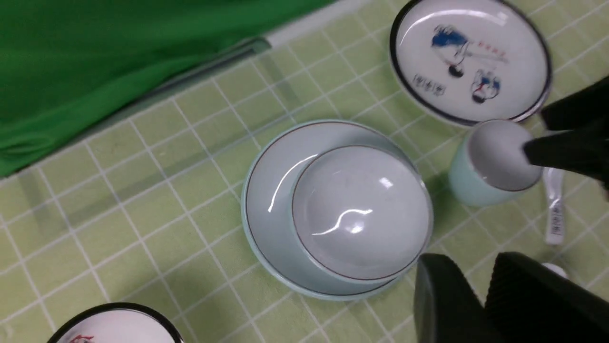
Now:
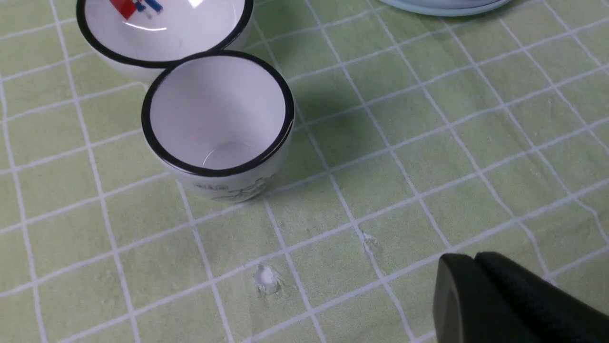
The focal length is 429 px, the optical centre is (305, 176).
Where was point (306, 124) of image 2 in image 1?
out of view
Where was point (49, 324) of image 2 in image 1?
out of view
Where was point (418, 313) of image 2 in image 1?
out of view
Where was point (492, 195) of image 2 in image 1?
out of view
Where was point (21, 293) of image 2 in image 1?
out of view
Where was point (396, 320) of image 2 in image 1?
out of view
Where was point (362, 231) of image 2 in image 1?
out of view
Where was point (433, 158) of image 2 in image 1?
out of view
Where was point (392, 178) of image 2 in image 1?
out of view
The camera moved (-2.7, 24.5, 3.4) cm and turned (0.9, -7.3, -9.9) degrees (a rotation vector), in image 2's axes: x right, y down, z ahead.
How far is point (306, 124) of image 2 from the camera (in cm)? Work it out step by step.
In image 1: out of view, so can't triangulate
Depth by eye ≈ 30.6 cm
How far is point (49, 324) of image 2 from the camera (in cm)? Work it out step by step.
In image 1: out of view, so can't triangulate
Depth by eye ≈ 24.4 cm
